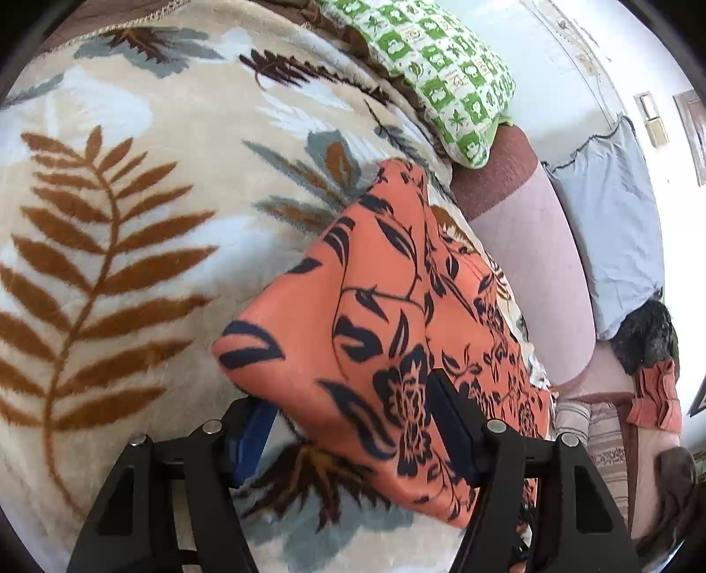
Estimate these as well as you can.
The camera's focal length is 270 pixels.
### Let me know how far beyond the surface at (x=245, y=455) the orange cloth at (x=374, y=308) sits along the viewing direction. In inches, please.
About 2.1 inches.

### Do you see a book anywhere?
No.

